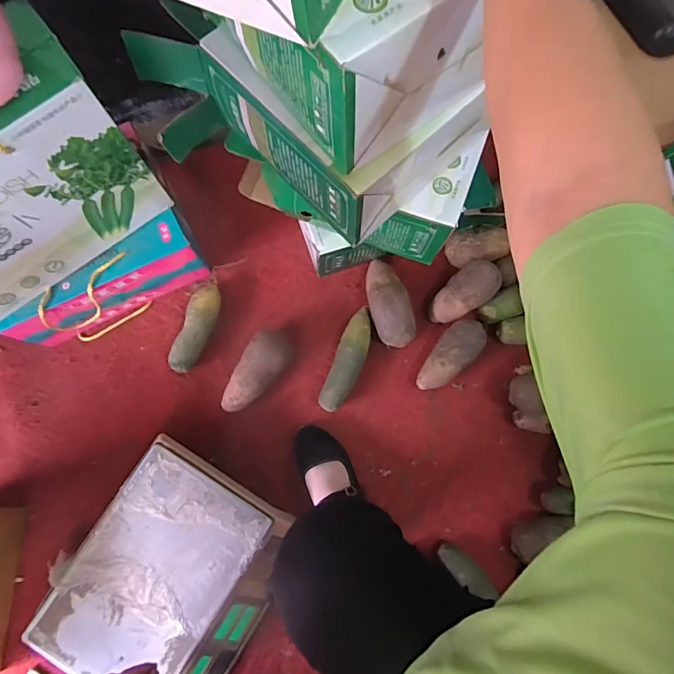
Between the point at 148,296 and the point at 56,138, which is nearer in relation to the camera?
the point at 56,138

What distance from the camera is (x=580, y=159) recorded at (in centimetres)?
22.7

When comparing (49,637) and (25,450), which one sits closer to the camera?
(49,637)

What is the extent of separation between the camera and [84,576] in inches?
25.75

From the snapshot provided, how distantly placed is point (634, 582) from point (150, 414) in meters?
0.818

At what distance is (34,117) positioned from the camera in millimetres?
472

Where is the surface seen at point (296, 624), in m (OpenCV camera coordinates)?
(-0.036, 0.251, 0.369)

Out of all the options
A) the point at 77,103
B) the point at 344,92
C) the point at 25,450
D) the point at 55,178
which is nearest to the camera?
the point at 344,92

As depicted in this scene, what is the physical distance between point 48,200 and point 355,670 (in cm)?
65.1

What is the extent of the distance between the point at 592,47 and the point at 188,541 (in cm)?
74.9

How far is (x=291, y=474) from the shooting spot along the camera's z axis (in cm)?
80.0

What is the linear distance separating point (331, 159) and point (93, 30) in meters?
0.540

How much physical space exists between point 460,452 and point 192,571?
497mm

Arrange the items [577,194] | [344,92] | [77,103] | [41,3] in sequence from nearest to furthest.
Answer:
[577,194], [344,92], [77,103], [41,3]

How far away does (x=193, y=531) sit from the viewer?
2.203 ft

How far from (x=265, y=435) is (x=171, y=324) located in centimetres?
28.6

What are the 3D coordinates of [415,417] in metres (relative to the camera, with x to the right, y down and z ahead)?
(0.151, 0.155, 0.819)

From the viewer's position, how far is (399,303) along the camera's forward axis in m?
0.769

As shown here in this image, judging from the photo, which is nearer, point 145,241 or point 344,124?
point 344,124

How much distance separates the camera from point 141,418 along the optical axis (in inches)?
32.54

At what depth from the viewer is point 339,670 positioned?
367mm

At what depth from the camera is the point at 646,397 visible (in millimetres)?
183

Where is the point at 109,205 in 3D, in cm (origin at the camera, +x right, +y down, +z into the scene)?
(-34.6, -19.9, 64.3)
